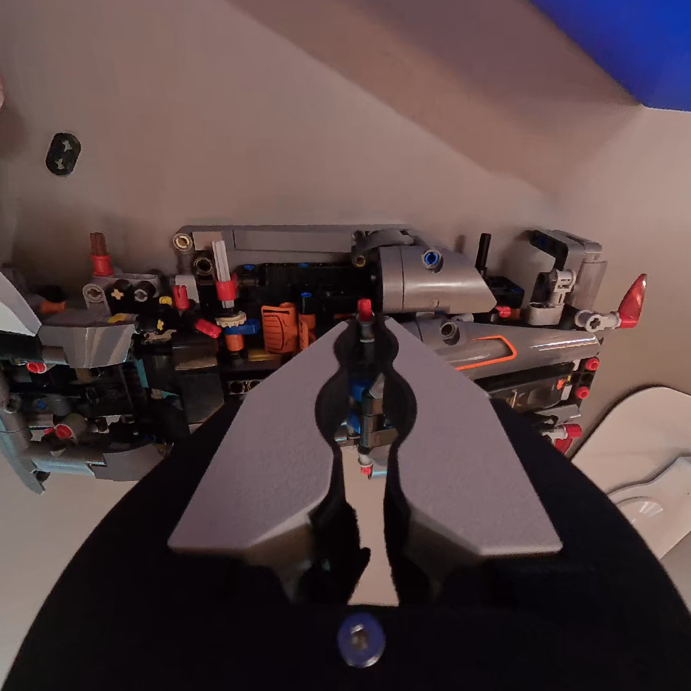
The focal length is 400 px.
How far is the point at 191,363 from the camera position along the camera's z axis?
158 mm

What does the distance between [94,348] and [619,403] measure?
0.291 metres

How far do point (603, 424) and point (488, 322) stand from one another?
0.509 feet

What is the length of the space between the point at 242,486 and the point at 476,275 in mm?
117

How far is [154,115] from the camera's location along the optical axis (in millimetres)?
159

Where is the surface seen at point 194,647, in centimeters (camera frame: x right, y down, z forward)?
(-1.8, 3.6, 4.8)

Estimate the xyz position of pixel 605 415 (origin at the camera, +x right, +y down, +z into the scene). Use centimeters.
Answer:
(17.4, 4.7, 25.8)

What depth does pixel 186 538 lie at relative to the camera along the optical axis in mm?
65

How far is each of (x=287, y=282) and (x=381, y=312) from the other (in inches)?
1.82

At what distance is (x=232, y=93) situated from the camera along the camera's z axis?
15.9cm

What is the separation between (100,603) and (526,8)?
0.217 meters

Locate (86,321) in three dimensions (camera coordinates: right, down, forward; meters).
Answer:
(-0.089, -0.008, 0.145)

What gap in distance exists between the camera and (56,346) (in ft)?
0.473

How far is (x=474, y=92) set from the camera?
166 mm

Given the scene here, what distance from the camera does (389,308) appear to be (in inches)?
5.90

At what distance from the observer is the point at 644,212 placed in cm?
19.8

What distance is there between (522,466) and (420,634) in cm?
3.9

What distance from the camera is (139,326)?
15.5 cm
